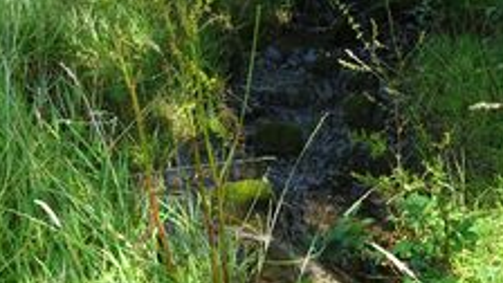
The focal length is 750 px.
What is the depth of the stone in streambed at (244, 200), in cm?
311.3
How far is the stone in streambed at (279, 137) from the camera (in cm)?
376.4
